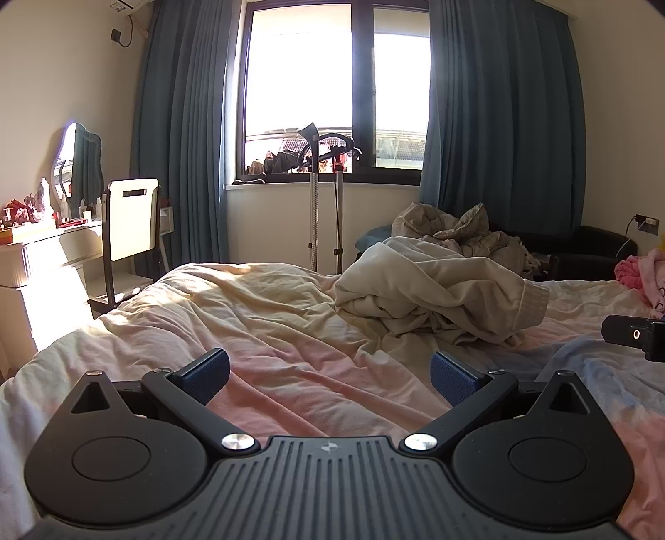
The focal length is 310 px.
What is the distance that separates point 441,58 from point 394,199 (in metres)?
0.945

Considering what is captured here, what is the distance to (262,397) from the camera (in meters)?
0.312

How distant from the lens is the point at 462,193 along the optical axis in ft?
5.375

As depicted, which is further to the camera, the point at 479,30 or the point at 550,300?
the point at 479,30

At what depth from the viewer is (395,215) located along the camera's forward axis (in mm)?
1781

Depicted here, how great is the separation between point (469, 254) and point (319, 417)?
46.76 inches

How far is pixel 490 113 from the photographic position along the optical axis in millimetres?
1506

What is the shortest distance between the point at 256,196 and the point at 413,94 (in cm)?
119.2

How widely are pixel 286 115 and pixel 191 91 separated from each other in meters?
0.652

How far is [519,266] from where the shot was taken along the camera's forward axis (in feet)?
4.068

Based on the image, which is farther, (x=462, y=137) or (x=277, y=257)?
(x=277, y=257)

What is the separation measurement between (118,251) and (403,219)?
52.50 inches

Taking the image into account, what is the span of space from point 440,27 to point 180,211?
198.6 centimetres

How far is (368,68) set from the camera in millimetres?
1654

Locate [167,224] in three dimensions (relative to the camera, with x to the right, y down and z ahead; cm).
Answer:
(-96.2, -31.5, 165.7)

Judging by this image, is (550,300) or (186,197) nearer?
(550,300)

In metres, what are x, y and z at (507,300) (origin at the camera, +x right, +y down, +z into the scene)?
(0.236, 0.029, 0.366)

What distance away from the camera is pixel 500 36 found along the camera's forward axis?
51.53 inches

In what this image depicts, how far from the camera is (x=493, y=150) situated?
157.6cm

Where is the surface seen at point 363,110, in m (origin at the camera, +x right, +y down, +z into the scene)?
(0.212, -1.046, 1.745)

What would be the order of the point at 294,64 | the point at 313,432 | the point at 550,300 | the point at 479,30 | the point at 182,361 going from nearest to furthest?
1. the point at 313,432
2. the point at 182,361
3. the point at 550,300
4. the point at 479,30
5. the point at 294,64

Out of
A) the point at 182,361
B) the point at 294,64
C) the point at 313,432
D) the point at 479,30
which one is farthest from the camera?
the point at 294,64

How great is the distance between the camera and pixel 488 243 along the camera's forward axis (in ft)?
4.167
